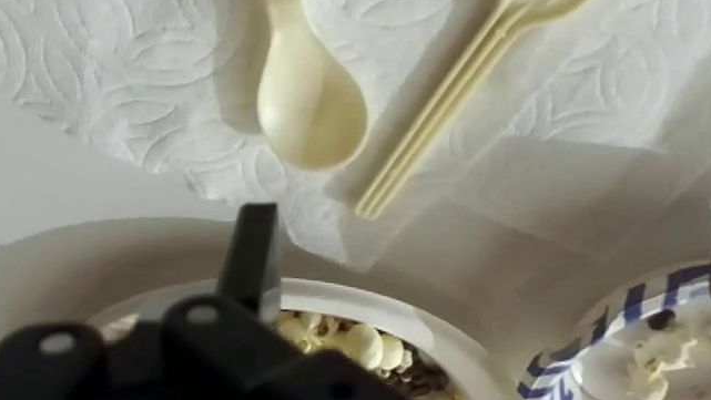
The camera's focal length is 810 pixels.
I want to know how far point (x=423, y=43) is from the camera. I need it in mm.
~250mm

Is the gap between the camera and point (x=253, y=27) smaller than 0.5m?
yes

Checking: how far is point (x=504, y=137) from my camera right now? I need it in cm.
~27.3cm

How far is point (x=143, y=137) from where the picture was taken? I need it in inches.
~10.8in

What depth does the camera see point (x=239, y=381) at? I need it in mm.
~100mm

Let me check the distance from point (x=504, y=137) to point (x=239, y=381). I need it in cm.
~19.0cm

